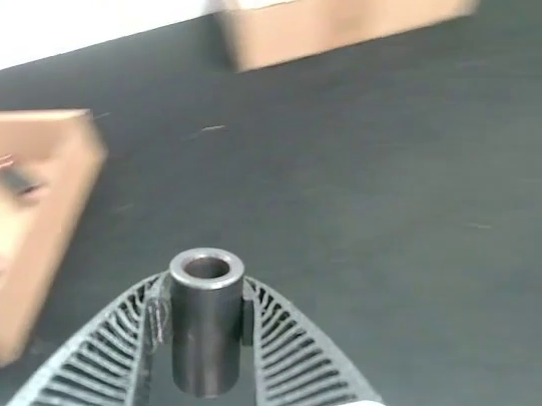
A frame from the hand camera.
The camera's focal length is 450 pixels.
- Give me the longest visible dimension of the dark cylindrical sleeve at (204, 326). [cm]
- 4.2 cm
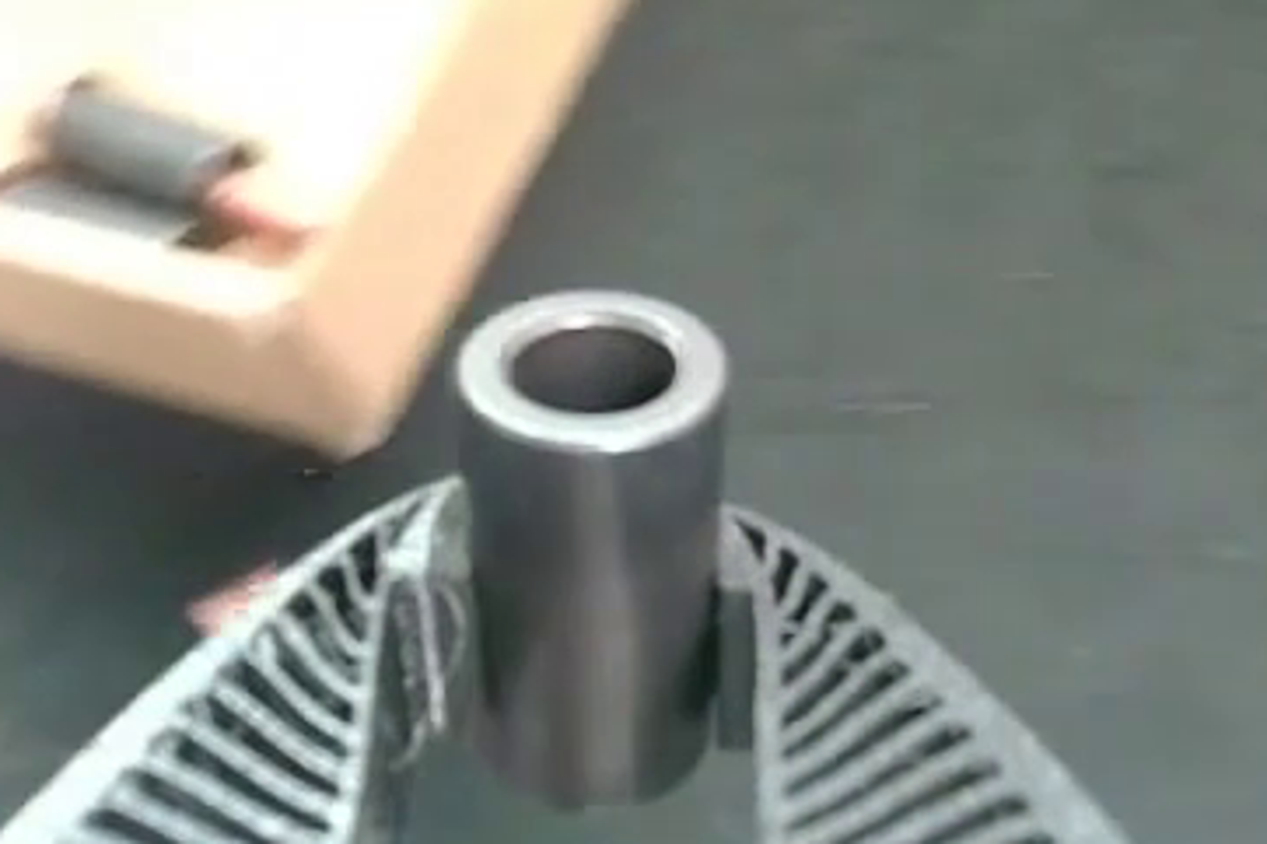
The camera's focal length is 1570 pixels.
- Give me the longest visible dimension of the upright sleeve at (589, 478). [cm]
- 4.2 cm
